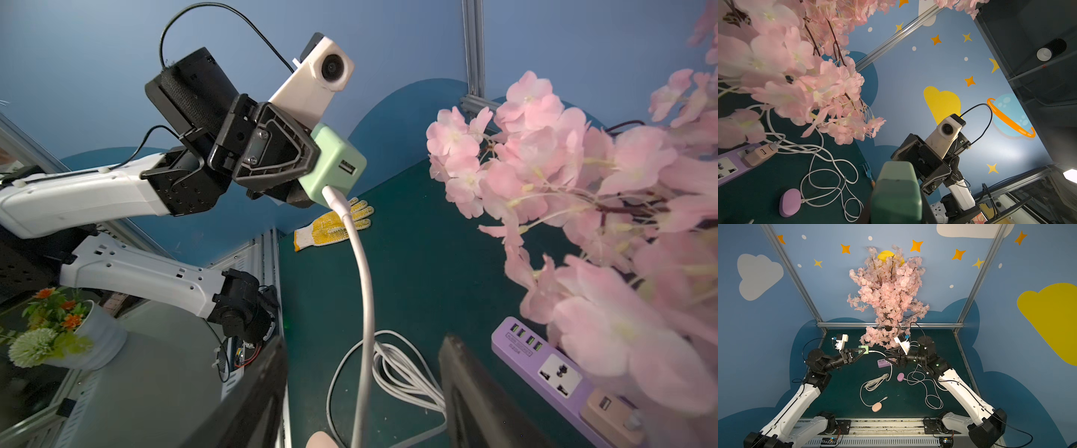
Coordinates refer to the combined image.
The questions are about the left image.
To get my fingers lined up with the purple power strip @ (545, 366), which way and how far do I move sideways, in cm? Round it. Estimate: 23 cm to the right.
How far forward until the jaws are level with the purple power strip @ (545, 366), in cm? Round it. Around 14 cm to go.
